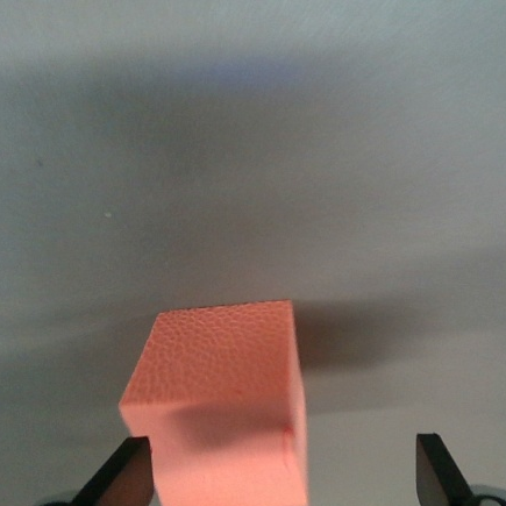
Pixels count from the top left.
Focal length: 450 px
What translation, sideways and vertical only, points the jaws at the block seen at (x=214, y=392) in mm?

23 left / 24 up

